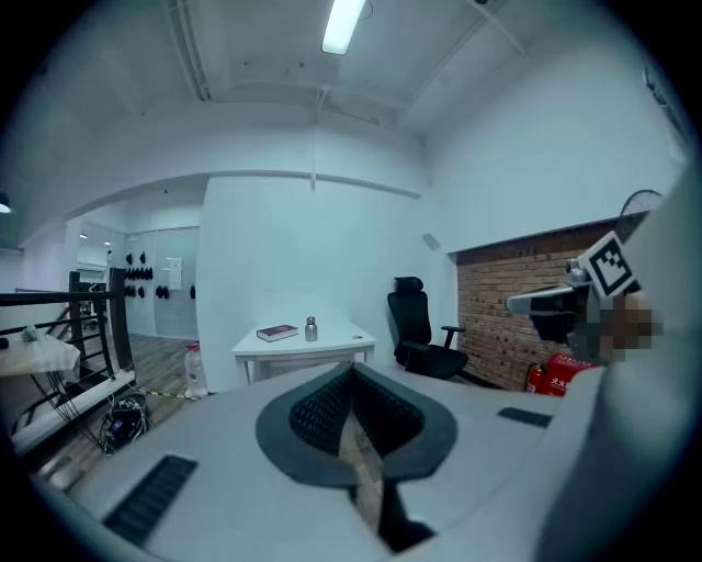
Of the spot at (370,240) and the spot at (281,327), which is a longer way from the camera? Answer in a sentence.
The more distant is the spot at (370,240).
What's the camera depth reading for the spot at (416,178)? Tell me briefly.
Estimated at 5.9ft.
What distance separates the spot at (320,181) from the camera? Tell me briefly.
Somewhere near 4.9ft.
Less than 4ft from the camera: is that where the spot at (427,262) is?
Nope.
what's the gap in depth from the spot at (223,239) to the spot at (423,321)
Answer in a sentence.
My estimate is 1.2ft.
